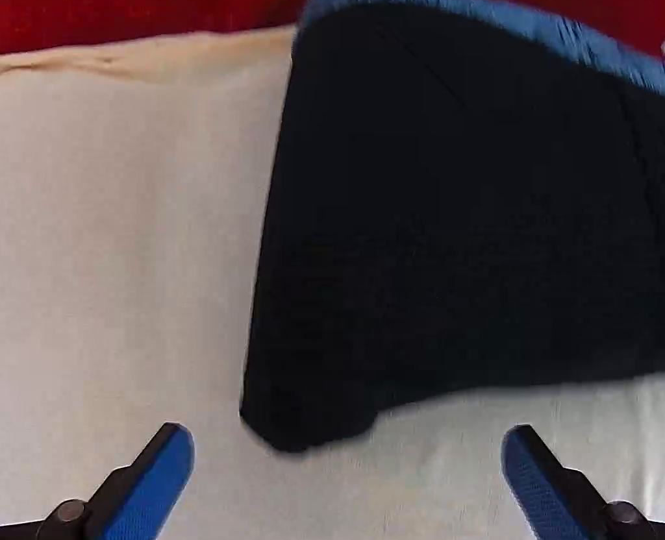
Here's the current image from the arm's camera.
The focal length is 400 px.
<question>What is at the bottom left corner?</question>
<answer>It is a gripper finger with a blue pad.</answer>
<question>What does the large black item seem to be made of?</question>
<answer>Fabric</answer>
<question>Relative to the camera, is the point at (486,235) farther off than the surface at (302,528)?</question>
<answer>no</answer>
<question>Find the depth of the cream cloth at (51,261).</question>
<answer>21.2 cm</answer>
<question>What depth would a depth sensor at the camera report for the surface at (340,5)?</question>
<answer>16.6 cm</answer>
<question>I want to know how far the surface at (514,527) is from the camera.</question>
<answer>15.6 cm</answer>
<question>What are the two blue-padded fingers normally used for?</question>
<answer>Gripping and picking up objects</answer>
